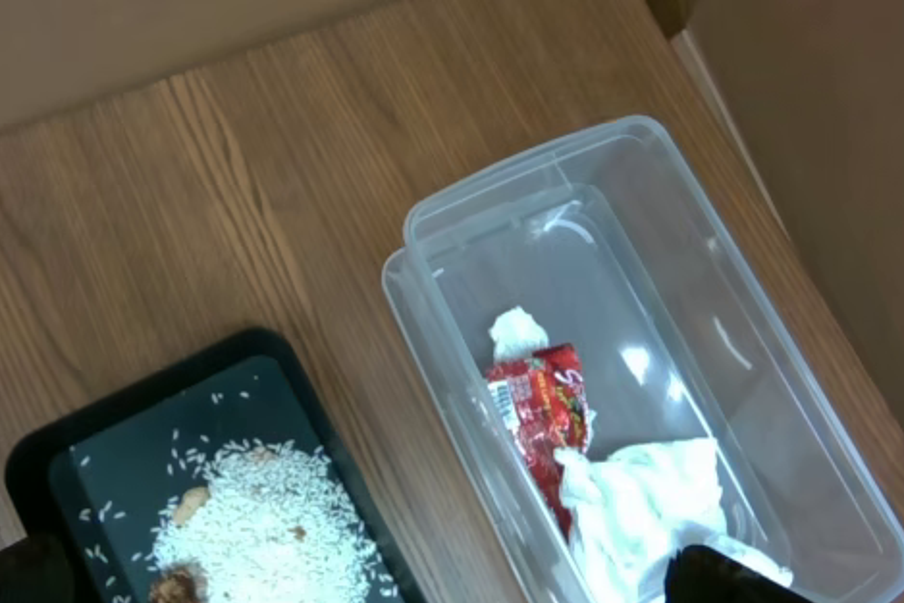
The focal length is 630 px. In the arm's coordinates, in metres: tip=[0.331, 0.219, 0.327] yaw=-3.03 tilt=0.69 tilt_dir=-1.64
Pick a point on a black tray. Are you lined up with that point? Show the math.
Black tray: pixel (93, 461)
Spot straight below the gripper: (298, 509)
Gap right in the image ≈ -0.133 m
Gap up in the image ≈ 0.029 m
Image right, in the arm's axes = (cos(yaw), sin(yaw)) = (cos(-3.03), sin(-3.03)) = (-0.994, -0.111)
Image up, in the arm's axes = (-sin(yaw), cos(yaw)) = (0.111, -0.994)
Move = gap right × image right + gap up × image up = -0.133 × (-0.994, -0.111) + 0.029 × (0.111, -0.994) = (0.135, -0.014) m
Target = tip + move = (0.331, 0.219) + (0.135, -0.014) = (0.466, 0.205) m
Distance to move = √(0.135² + (-0.014)²) = 0.136 m
Lined up (within 0.02 m)? 0.136 ≥ 0.02, so no
